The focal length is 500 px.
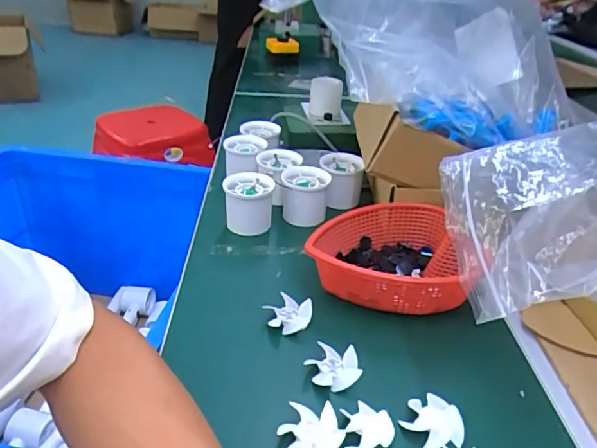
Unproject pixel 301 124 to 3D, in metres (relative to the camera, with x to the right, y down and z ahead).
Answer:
(0.004, -0.140, 0.702)

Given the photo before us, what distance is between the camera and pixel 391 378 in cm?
37.8

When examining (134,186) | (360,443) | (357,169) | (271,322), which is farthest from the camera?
(134,186)

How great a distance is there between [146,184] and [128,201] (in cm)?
5.6

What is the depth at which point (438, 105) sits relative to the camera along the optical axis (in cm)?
46.7

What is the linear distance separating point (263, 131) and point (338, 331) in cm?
36.0

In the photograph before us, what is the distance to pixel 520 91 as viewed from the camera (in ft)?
1.698

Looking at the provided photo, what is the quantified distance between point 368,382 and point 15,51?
108.22 inches

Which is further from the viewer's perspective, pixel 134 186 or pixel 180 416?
pixel 134 186

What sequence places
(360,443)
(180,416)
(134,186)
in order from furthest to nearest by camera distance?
(134,186) → (360,443) → (180,416)

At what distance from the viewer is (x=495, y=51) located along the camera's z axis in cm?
50.7

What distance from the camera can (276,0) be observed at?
538 mm

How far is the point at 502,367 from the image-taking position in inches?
15.58

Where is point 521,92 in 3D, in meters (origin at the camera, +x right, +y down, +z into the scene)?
(0.228, -0.135, 0.517)

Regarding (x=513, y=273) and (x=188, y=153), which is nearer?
(x=513, y=273)

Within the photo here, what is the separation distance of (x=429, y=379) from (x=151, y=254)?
682 mm

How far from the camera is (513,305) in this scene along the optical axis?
0.279 m

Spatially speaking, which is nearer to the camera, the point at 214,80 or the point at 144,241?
the point at 144,241

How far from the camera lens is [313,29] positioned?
109.4 cm

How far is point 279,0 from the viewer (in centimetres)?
52.9

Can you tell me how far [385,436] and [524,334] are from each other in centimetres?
17.2

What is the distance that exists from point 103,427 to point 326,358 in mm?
172

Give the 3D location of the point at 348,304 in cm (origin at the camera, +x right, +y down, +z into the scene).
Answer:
(4.6, 7.3, 45.9)
